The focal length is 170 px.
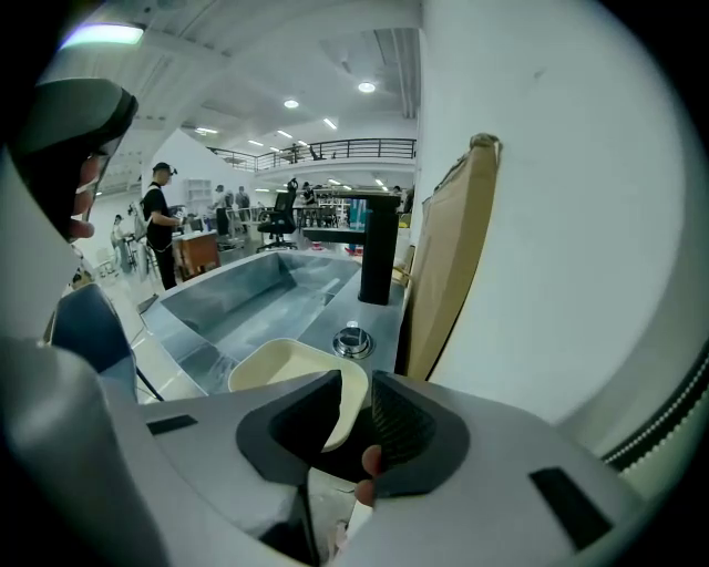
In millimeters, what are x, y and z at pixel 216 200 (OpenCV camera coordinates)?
(-3737, -2288, 3461)

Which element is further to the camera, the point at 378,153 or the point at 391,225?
the point at 378,153

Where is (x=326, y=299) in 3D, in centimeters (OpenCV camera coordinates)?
(-9.1, 4.7, 53.2)

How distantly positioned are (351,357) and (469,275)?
14.6 centimetres

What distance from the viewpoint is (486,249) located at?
8.2 cm

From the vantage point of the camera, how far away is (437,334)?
0.415 feet

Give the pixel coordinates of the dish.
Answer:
(281,372)

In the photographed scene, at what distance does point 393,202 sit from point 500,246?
16.1 centimetres

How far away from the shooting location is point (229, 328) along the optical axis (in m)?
0.360

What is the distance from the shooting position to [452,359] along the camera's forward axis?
0.106 metres

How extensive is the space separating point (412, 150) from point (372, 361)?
6452 millimetres

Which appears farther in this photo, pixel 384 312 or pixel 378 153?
pixel 378 153

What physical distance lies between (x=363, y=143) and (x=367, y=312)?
638.6 cm

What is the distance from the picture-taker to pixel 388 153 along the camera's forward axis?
182.63 inches

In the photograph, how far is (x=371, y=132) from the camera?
4.317m

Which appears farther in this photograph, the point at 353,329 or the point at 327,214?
the point at 327,214

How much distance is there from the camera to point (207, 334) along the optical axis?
1.068ft

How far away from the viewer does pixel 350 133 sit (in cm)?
429.8
